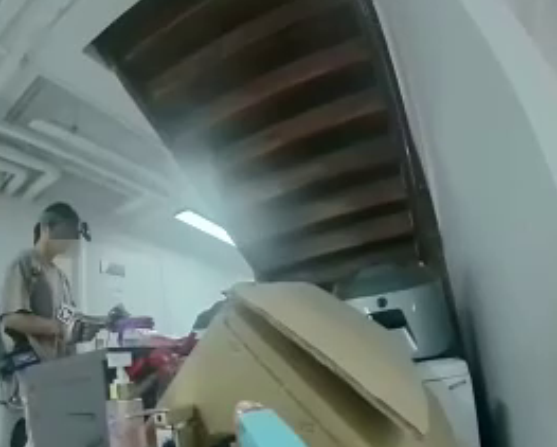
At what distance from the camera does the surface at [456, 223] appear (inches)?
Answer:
57.4 inches
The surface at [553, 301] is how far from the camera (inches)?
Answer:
19.6 inches
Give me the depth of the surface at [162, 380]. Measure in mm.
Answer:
696 millimetres
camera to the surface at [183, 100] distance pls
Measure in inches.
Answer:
70.3 inches
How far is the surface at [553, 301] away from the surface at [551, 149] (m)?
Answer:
0.283 metres
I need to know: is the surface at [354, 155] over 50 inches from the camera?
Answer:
Yep
